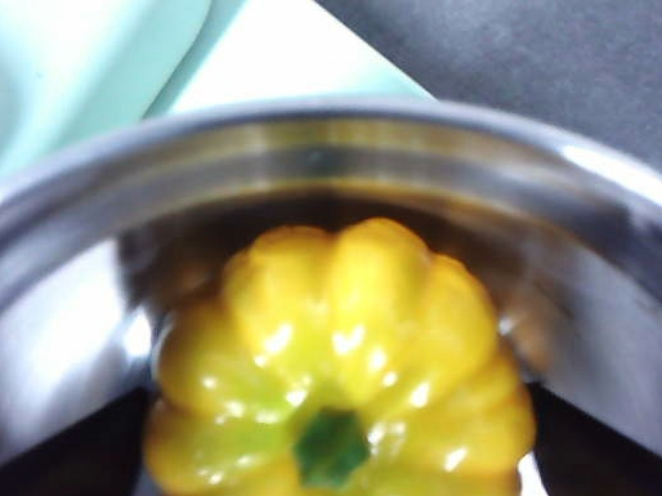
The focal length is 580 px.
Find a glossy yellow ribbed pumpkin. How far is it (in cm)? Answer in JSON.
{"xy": [339, 463], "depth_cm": 8.9}
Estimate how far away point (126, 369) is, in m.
0.14
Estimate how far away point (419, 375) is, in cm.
9.4
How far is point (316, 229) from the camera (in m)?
0.11
